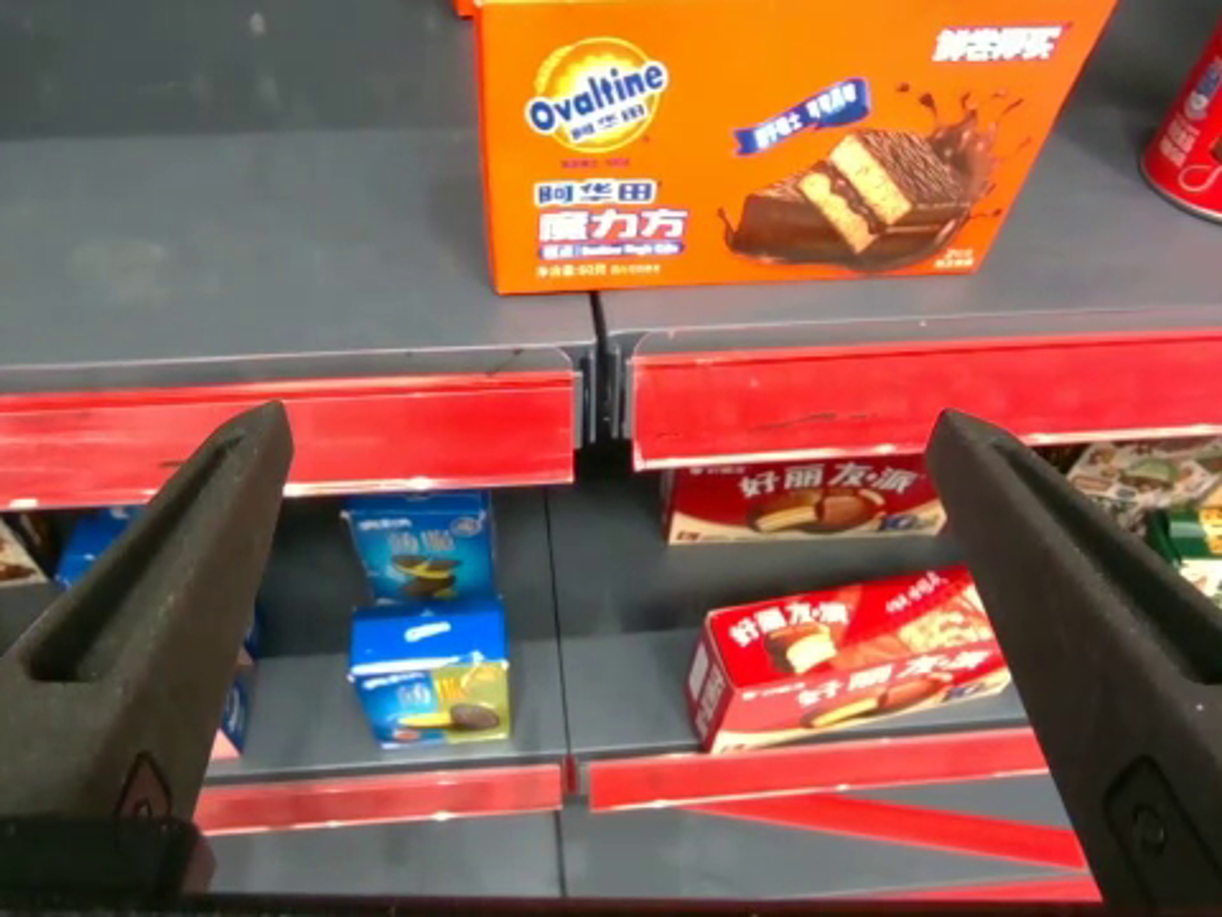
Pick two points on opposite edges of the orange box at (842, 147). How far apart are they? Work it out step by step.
True size ≈ 17.5 cm
Edge pixels: (482, 147), (1039, 147)
Size in the image = 1039 − 482 = 557 px
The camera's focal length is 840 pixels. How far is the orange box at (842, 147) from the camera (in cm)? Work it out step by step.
Depth = focal length × true size / size in the image = 840 × 17.5 / 557 = 26.4 cm
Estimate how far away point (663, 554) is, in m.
0.653
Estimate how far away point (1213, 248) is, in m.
0.314
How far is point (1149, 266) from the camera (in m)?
0.307
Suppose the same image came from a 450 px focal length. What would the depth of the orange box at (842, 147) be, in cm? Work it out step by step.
Depth = focal length × true size / size in the image = 450 × 17.5 / 557 = 14.1 cm
